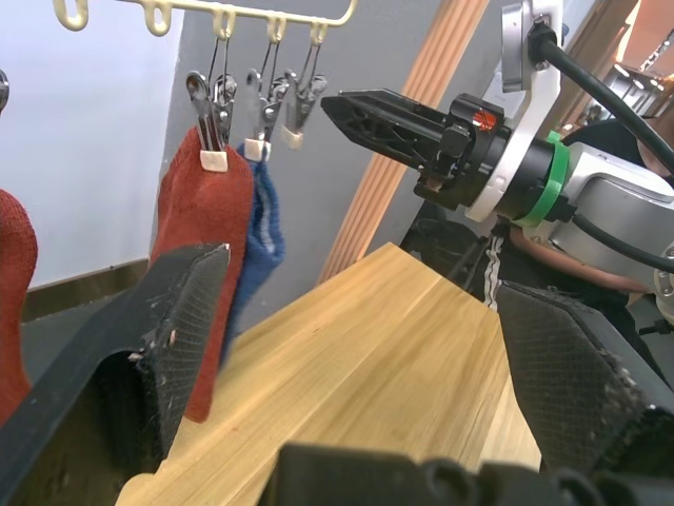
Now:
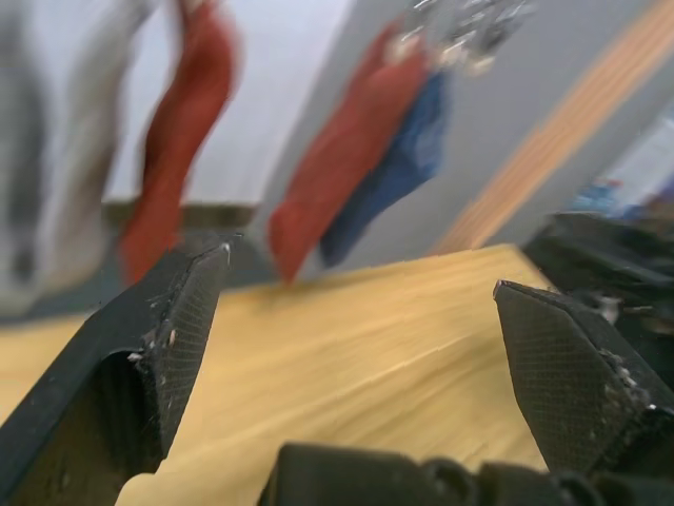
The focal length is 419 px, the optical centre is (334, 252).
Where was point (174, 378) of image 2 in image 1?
on the gripper
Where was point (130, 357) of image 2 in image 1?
on the gripper
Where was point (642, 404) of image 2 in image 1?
on the gripper
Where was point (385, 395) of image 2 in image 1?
hidden
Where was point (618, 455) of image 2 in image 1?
on the gripper
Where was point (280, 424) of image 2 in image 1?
out of view
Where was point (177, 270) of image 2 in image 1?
on the gripper
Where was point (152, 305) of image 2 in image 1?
on the gripper
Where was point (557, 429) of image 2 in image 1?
on the gripper
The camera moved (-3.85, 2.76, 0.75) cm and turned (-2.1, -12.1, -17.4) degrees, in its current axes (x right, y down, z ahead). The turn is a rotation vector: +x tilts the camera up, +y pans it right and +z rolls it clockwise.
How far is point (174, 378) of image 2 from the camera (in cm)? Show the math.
Match in image 1: it moves with the camera, so can't triangulate
Depth ≈ 6.9 cm
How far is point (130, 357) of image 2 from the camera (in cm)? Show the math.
Match in image 1: it moves with the camera, so can't triangulate
Depth ≈ 5.9 cm
